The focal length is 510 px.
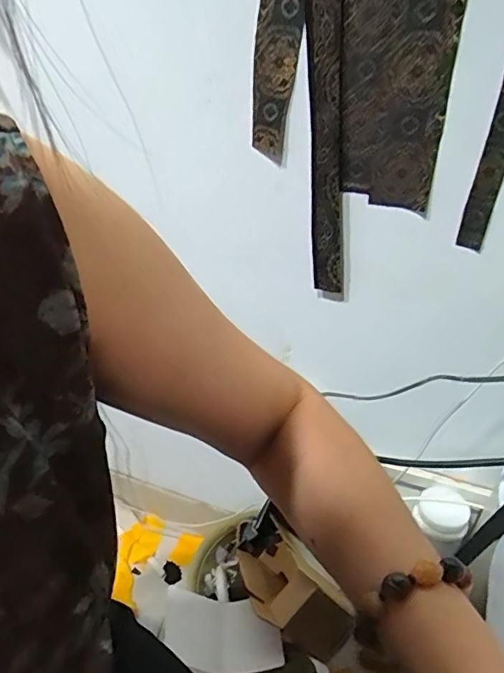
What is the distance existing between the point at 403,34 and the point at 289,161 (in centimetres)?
16.4

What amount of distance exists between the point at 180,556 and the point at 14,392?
1.026 m

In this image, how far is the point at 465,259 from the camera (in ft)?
1.894

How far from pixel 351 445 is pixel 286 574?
61.0 cm

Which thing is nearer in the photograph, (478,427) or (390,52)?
(390,52)

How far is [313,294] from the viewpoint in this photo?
0.681 meters

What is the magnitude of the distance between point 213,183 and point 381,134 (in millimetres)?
226

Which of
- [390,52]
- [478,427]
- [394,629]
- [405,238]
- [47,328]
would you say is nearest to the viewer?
[47,328]

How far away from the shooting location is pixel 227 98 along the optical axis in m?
0.617

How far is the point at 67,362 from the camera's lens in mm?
219

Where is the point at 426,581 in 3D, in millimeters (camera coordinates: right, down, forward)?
(93, 130, 262)

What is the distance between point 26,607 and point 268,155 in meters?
0.523

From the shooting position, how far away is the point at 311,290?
0.674 m

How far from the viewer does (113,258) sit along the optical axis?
0.294 m

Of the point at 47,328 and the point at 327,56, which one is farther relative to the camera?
the point at 327,56

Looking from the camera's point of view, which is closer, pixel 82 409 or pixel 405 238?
pixel 82 409

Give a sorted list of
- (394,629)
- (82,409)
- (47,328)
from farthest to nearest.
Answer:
1. (394,629)
2. (82,409)
3. (47,328)

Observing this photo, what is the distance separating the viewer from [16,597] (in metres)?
0.212

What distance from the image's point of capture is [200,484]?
102.2cm

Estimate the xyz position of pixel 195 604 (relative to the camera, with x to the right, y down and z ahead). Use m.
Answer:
(-0.084, 0.404, 0.736)

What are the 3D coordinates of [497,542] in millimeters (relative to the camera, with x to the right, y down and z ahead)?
(193, 162, 391)

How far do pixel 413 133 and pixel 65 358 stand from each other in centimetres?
46.7

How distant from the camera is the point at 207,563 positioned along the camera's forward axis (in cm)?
84.5
